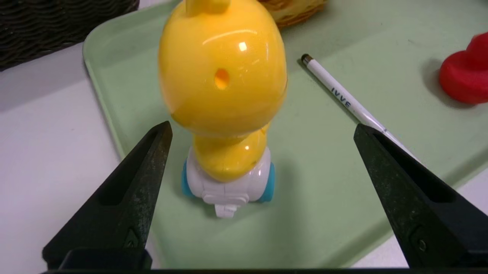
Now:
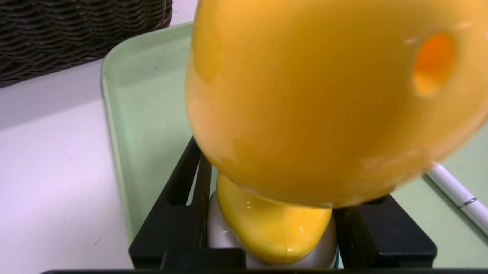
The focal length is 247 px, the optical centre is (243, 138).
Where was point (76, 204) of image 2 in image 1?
[82, 166]
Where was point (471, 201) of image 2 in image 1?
[381, 132]
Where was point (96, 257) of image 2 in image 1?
hidden
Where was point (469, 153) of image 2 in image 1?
[386, 99]
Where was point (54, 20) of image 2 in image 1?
[34, 10]
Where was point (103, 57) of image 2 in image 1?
[81, 41]
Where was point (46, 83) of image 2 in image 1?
[31, 69]
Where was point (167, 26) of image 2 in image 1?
[137, 8]
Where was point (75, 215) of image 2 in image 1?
[83, 173]
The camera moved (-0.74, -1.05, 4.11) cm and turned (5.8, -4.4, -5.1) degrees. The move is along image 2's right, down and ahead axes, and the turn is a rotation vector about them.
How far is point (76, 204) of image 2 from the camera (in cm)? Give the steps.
Same point in image 1: (82, 166)
Lens distortion: small
Corrected for the turn = (82, 166) rotated by (-5.8, 4.4, 5.1) degrees = (103, 177)
Shift in x = 103 - 76 = 27 px
Pixels from centre = 103 - 243 = -140 px
Depth = (focal length * move right - pixels from centre * move ahead) / shift = (247 * (-0.74) - (-140) * 4.11) / 27 = (-182.78 - (-575.4)) / 27 = 392.62 / 27 = 14.5 cm
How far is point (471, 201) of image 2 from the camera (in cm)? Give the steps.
Same point in image 1: (381, 132)
Lens distortion: small
Corrected for the turn = (381, 132) rotated by (-5.8, 4.4, 5.1) degrees = (407, 171)
Shift in x = 407 - 471 = -64 px
Pixels from centre = 407 - 243 = 164 px
Depth = (focal length * move right - pixels from centre * move ahead) / shift = (247 * (-0.74) - 164 * 4.11) / (-64) = (-182.78 - 674.04) / (-64) = -856.82 / (-64) = 13.4 cm
